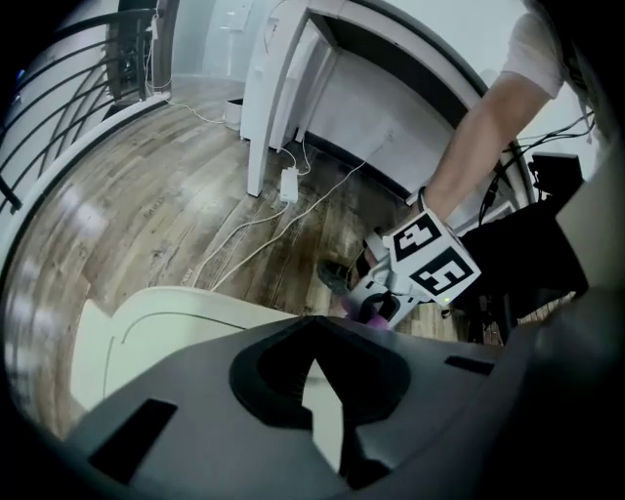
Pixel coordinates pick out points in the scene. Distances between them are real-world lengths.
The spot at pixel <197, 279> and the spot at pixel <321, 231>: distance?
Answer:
52.1 cm
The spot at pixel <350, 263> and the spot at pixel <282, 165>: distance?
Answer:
66.1 cm
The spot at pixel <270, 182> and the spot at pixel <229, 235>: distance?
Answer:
36.0 cm
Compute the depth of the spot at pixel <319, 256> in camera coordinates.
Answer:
60.9 cm
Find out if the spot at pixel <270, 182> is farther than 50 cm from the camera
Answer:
yes
